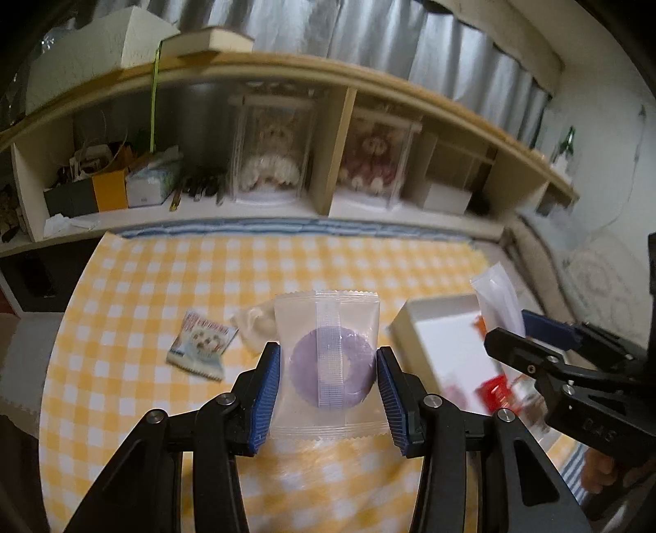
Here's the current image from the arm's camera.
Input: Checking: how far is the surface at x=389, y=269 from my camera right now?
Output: 39.6 centimetres.
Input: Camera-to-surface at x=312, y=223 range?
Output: 43.2 centimetres.
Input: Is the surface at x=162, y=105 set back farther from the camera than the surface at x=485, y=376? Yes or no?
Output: Yes.
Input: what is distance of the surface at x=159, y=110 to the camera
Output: 42.0 centimetres.
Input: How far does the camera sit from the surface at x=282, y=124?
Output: 40.2 centimetres.
